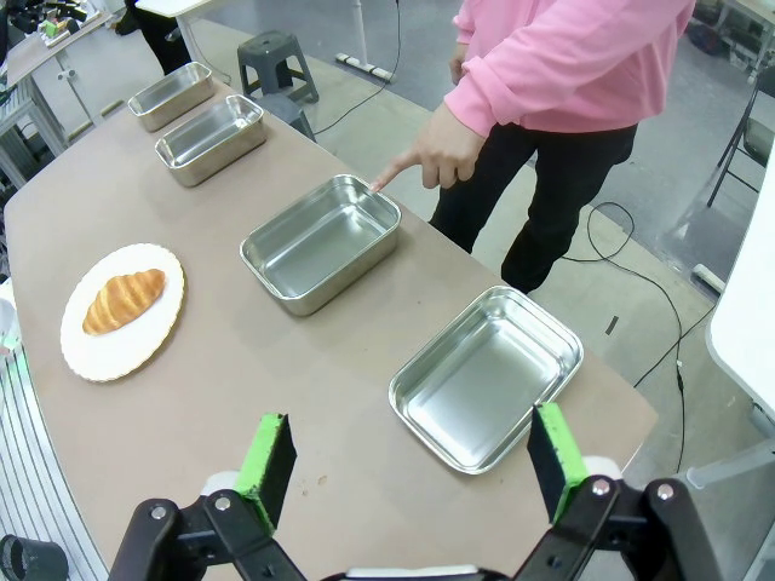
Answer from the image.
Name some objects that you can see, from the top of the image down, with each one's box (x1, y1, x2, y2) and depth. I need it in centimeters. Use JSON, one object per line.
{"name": "gray plastic stool", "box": [237, 30, 318, 103], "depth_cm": 198.0}
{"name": "silver metal tray", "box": [128, 62, 216, 132], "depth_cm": 85.5}
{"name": "gray plastic stool", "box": [252, 93, 316, 142], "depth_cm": 152.0}
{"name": "silver metal tray", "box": [156, 94, 266, 186], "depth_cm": 73.7}
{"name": "silver metal tray", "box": [241, 176, 401, 316], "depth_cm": 57.2}
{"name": "white plate", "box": [61, 243, 184, 381], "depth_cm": 49.9}
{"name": "croissant", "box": [82, 269, 165, 335], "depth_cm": 51.4}
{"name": "silver metal tray", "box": [389, 287, 584, 474], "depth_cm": 45.5}

